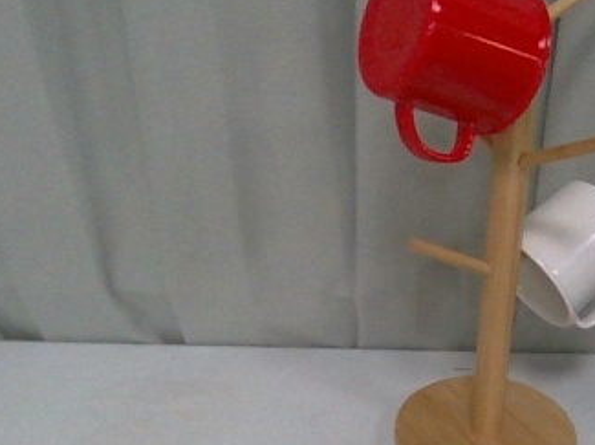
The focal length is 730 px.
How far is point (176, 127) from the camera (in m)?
0.47
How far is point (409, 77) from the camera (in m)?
0.33
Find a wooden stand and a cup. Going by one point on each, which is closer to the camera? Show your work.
Wooden stand: pixel (482, 425), depth ≈ 49.6 cm
Cup: pixel (454, 43), depth ≈ 32.1 cm
Comparison: 32.1 < 49.6
Closer: cup
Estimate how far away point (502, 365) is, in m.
0.47
